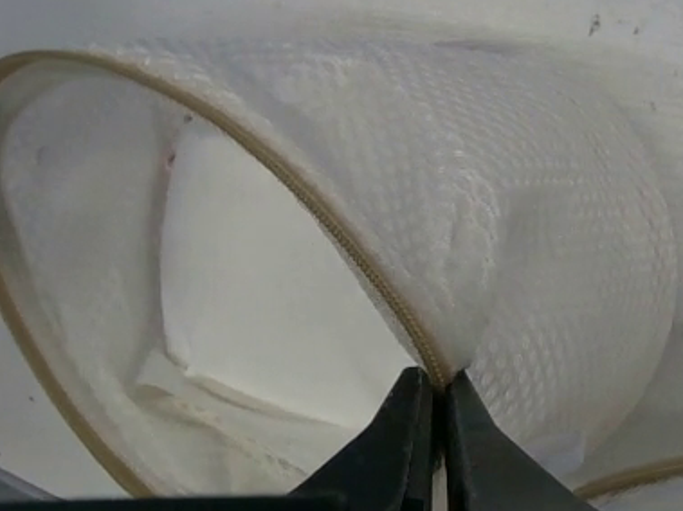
Q1. Pixel x=330, y=90 is less than 10 centimeters from camera, true? (yes/no)
A1. no

Q2. Of the two, pixel x=674, y=436 and pixel x=24, y=364, which is closest to the camera? Answer in a sentence.
A2. From the camera's viewpoint, the closer of pixel x=674, y=436 and pixel x=24, y=364 is pixel x=674, y=436.

Q3. Camera distance of pixel x=572, y=254? Answer in a sentence.
A3. Pixel x=572, y=254 lies at roughly 19.0 centimeters from the camera.

Q4. Quick check: how far is pixel x=572, y=254 from pixel x=665, y=490? Answer in a sentence.
A4. Going straight from pixel x=572, y=254 to pixel x=665, y=490 covers 10.5 centimeters.

Q5. What is the depth value of pixel x=388, y=243? Answer in a sentence.
A5. Pixel x=388, y=243 has a depth from the camera of 14.8 centimeters.

Q6. What's the range from the camera to pixel x=382, y=103? Answer in a sentence.
A6. In camera coordinates, pixel x=382, y=103 has a depth of 17.2 centimeters.

